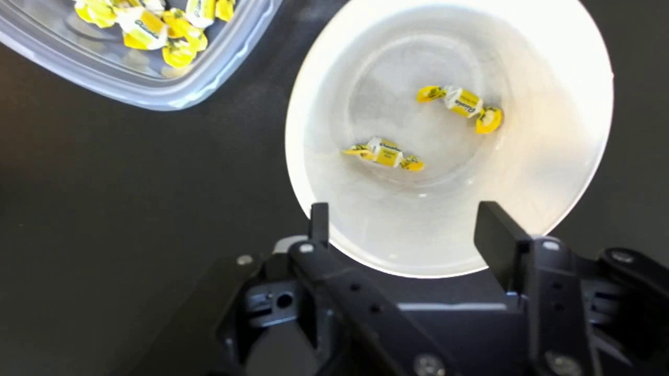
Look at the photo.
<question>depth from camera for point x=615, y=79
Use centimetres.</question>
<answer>Roughly 26.0 cm.</answer>
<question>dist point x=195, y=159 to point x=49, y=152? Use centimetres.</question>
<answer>Somewhere around 10.0 cm.</answer>
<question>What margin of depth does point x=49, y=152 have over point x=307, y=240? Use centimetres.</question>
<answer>That's about 14.2 cm.</answer>
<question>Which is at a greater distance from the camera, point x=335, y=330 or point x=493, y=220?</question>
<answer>That would be point x=493, y=220.</answer>
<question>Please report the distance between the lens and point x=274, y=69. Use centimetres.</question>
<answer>Approximately 25.2 cm.</answer>
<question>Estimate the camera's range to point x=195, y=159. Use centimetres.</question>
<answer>Looks like 27.4 cm.</answer>
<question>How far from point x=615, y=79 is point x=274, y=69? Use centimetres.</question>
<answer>Just about 23.0 cm.</answer>
